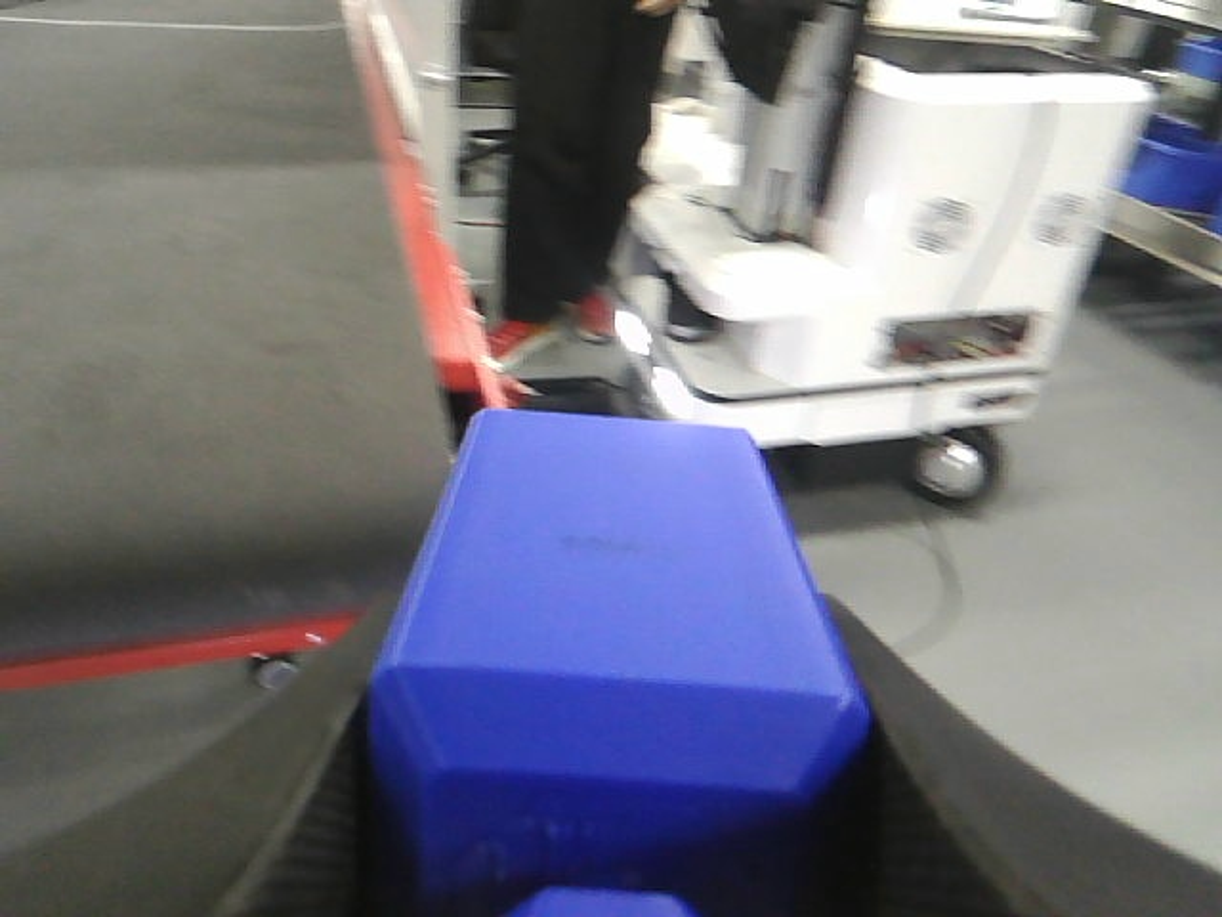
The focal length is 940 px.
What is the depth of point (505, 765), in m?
0.084
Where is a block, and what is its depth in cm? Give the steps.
Location: (611, 633)
Edges: (377, 663), (850, 663)
Span in the image = 850 − 377 = 473 px
Actual span ≈ 4.4 cm
Distance from the camera = focal length × actual span ÷ span in the image = 940 × 4.4 ÷ 473 = 8.7 cm
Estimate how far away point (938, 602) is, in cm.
167.9
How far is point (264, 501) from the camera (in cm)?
52.4
